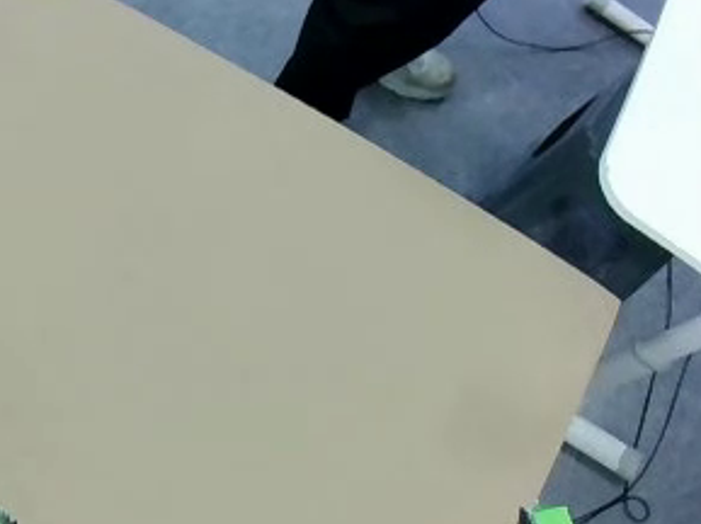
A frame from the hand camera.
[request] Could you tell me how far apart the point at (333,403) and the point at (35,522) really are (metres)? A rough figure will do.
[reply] 0.25
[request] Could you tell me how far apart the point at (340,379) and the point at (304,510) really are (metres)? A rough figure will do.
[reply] 0.11
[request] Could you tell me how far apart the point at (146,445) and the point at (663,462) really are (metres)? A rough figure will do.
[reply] 1.38
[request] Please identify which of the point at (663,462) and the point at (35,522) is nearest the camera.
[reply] point at (35,522)
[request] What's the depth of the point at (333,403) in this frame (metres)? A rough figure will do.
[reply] 0.69
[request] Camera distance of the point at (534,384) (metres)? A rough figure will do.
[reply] 0.74
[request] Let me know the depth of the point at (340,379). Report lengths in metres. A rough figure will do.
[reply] 0.70
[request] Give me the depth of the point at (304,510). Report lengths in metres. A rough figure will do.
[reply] 0.66
